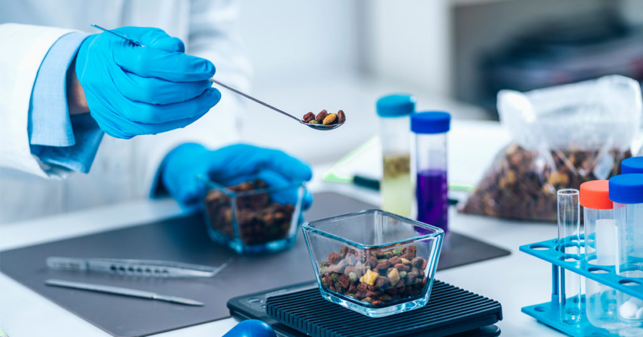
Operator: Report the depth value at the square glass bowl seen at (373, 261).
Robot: 70.7 cm from the camera.
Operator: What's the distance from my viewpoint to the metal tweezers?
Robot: Around 88.8 cm.
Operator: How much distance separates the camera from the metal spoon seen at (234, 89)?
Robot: 75.0 cm or so.
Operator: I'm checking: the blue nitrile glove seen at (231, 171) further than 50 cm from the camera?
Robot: Yep.
